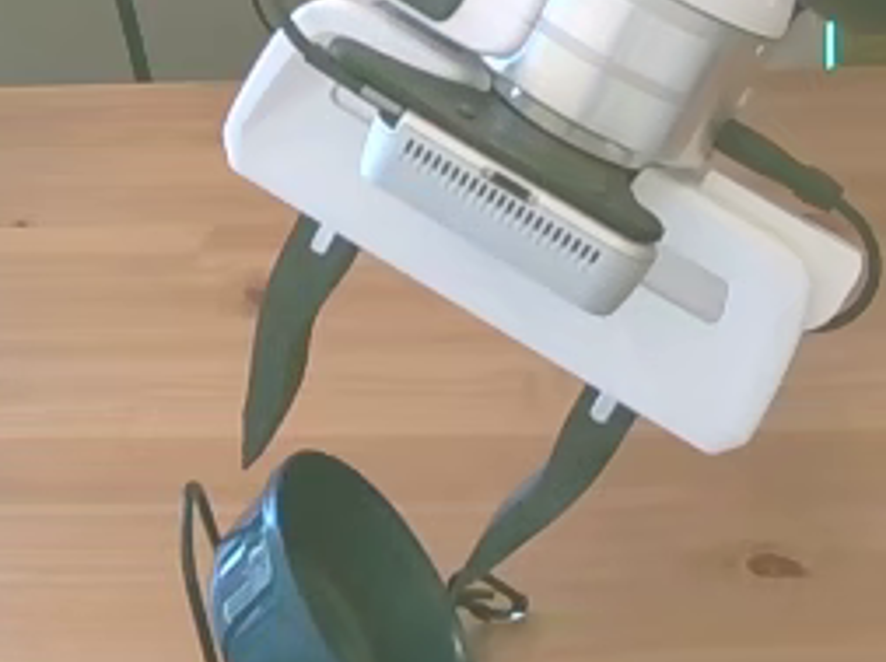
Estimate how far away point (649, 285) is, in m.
0.431
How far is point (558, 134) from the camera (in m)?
0.415
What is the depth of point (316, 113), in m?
0.445
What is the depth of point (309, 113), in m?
0.446
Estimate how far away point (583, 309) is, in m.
0.437
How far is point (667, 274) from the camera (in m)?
0.431
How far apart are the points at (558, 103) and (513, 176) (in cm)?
4.5
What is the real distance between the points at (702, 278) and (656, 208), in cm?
2.7
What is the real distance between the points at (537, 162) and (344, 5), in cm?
7.7
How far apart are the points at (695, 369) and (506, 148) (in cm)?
9.2
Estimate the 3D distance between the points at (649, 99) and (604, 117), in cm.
1.4
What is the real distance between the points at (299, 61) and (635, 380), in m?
0.148
